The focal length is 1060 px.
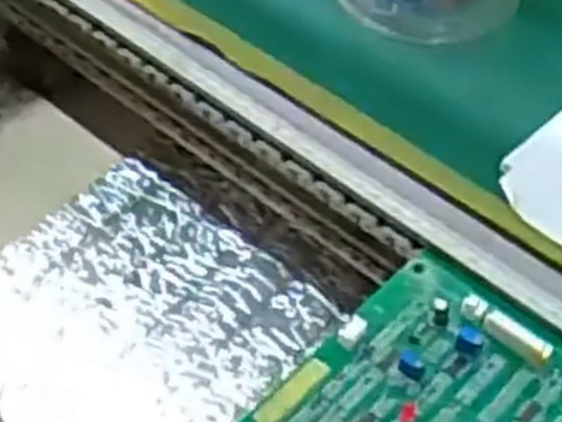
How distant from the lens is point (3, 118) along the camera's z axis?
65.0cm

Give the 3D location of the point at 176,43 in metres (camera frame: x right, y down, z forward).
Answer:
(-0.050, -0.081, 0.517)

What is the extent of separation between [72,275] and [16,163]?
0.352 feet

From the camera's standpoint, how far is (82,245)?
1.867 feet

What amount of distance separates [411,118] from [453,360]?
145mm

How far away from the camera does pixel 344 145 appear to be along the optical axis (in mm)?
464

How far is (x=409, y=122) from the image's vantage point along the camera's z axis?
0.504 meters

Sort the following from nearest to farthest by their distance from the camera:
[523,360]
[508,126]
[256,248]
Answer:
[523,360] < [508,126] < [256,248]

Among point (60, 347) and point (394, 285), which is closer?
point (394, 285)

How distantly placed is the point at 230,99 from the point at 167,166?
11.7 cm

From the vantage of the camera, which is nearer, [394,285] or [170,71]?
[394,285]

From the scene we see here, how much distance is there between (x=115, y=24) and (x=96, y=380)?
175mm

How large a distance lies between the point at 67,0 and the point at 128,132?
0.305ft

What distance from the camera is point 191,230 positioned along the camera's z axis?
57.4 cm

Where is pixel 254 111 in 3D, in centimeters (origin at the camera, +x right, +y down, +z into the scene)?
(-1.2, -4.6, 48.9)

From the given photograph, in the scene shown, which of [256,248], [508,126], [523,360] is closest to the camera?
[523,360]

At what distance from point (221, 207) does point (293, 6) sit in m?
0.116

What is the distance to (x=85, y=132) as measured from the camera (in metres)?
0.643

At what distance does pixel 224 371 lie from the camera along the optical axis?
51.6 cm

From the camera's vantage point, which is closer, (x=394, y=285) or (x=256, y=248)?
(x=394, y=285)

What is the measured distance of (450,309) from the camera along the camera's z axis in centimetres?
41.5

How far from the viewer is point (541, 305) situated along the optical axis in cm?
40.9

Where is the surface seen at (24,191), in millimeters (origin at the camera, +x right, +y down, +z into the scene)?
(-147, -11, 622)
